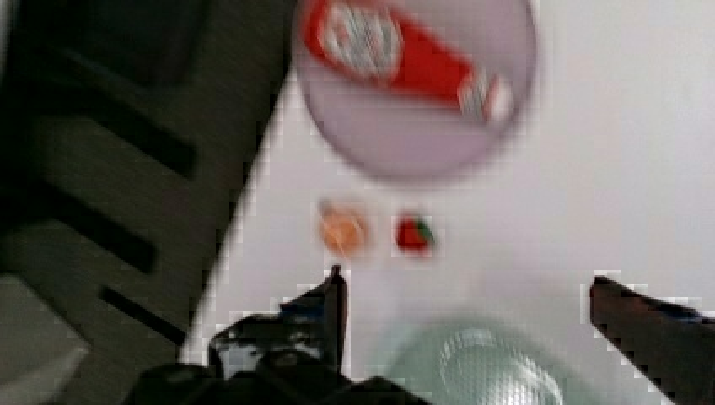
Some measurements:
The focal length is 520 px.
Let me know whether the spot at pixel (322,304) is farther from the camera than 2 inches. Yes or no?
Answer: yes
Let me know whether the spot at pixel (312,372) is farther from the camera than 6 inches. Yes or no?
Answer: no
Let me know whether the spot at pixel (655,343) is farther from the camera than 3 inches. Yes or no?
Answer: yes
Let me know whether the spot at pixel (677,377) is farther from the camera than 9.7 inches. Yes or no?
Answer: no
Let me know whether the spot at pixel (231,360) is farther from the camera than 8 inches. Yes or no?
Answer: no
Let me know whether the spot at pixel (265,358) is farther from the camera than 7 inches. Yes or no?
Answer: no
